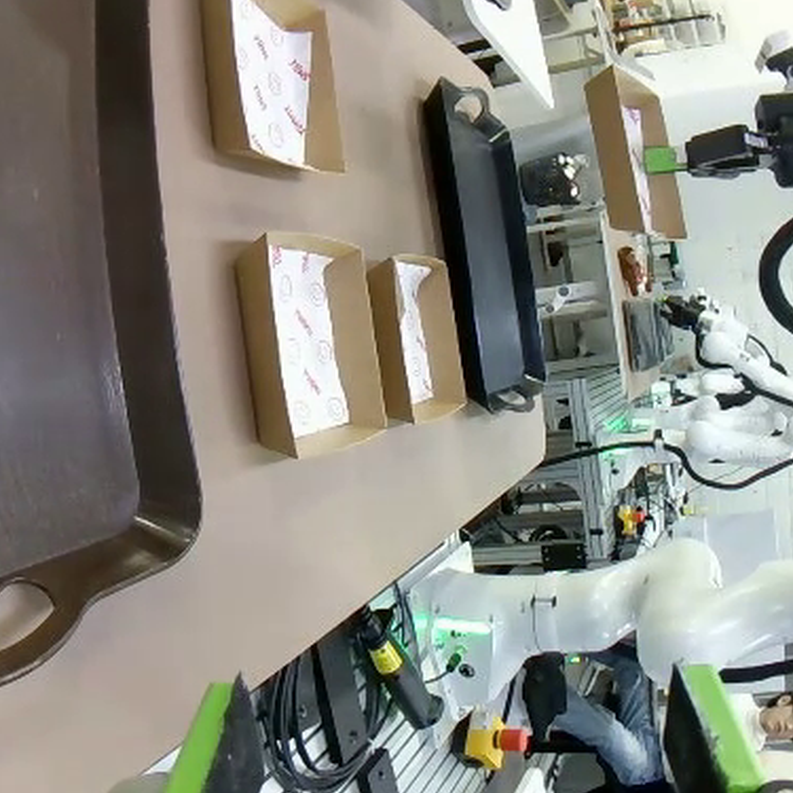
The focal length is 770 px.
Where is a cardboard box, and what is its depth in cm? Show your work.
Position in the image: (447, 398)
Opposite edges: (404, 253), (428, 419)
Apparent size = √((428 − 404)² + (419 − 253)²) = 168 px
Real size ≈ 15.6 cm
Depth = focal length × real size / apparent size = 770 × 15.6 / 168 = 71.5 cm
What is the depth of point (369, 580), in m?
0.596
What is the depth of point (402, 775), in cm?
92.8
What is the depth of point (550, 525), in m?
2.711
